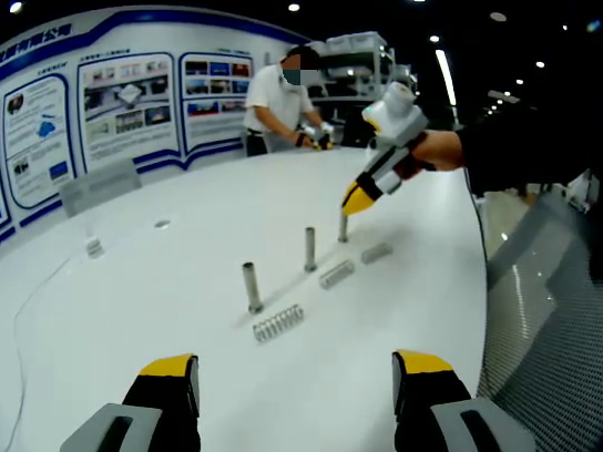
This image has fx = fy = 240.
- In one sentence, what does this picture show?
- A wide-angle view over a white table shows metal springs and upright metal pins, with a hand holding a yellow-tipped gripper device at one of the pins and a person in a white shirt standing in the background.
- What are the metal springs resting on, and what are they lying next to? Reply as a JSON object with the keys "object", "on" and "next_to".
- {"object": "metal springs", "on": "white table", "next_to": "upright metal pins"}
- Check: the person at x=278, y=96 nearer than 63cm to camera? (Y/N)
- N
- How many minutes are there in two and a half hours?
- There are 150 minutes in two and a half hours.
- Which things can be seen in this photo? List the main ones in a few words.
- Springs, metal pins, table, grippers, people, wall posters, shelves
